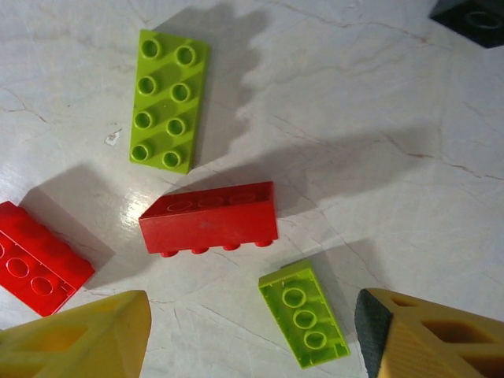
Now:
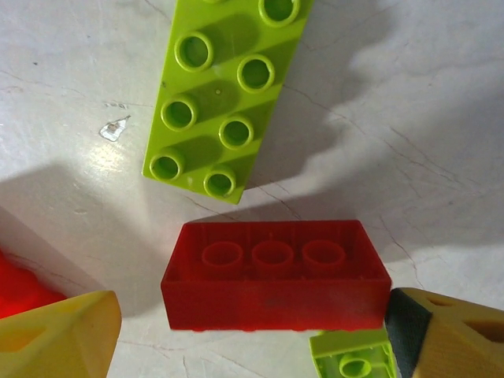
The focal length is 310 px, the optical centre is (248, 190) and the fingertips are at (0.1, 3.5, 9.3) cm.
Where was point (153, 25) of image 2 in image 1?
[130, 77]
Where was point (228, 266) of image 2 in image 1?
[181, 209]
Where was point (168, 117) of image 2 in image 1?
[138, 123]
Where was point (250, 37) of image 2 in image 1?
[176, 75]
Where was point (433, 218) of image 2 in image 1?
[323, 174]
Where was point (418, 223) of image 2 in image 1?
[314, 179]
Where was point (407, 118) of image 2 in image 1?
[284, 108]
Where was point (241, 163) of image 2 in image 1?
[184, 146]
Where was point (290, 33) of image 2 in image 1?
[196, 69]
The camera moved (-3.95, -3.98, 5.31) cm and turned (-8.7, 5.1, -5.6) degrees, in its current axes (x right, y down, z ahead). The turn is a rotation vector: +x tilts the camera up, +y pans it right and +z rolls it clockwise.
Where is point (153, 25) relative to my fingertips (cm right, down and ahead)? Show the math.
Same point in image 1: (130, 77)
Lens distortion: small
Corrected for the turn = (130, 77) rotated by (8.7, -5.1, 5.6) degrees = (102, 0)
Shift in x = 102 − 153 = -51 px
Pixels from centre = 102 − 248 = -146 px
Depth = (focal length × move right − pixels from centre × move ahead) ÷ shift = (310 × (-3.95) − (-146) × 5.31) ÷ (-51) = (-1224.5 − (-775.26)) ÷ (-51) = -449.24 ÷ (-51) = 8.8 cm
Right of the camera = (x − centre x) × depth ÷ focal length = (153 − 248) × 8.8 ÷ 310 = -2.7 cm
Down from the camera = (y − centre y) × depth ÷ focal length = (25 − 190) × 8.8 ÷ 310 = -4.7 cm
Offset = (right, down, depth) − fingertips = (-2.7, -4.7, 8.8) − (0.1, 3.5, 9.3) = (-2.8, -8.2, -0.5) cm
Between the fingers? no
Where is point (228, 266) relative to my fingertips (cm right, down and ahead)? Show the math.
Same point in image 1: (181, 209)
Lens distortion: small
Corrected for the turn = (181, 209) rotated by (8.7, -5.1, 5.6) degrees = (152, 154)
Shift in y = 154 − 266 = -112 px
Pixels from centre = 154 − 190 = -36 px
Depth = (focal length × move down − pixels from centre × move ahead) ÷ shift = (310 × (-3.98) − (-36) × 5.31) ÷ (-112) = (-1233.8 − (-191.16)) ÷ (-112) = -1042.64 ÷ (-112) = 9.3 cm
Right of the camera = (x − centre x) × depth ÷ focal length = (228 − 248) × 9.3 ÷ 310 = -0.6 cm
Down from the camera = (y − centre y) × depth ÷ focal length = (266 − 190) × 9.3 ÷ 310 = 2.3 cm
Offset = (right, down, depth) − fingertips = (-0.6, 2.3, 9.3) − (0.1, 3.5, 9.3) = (-0.7, -1.2, 0.0) cm
Between the fingers? maybe
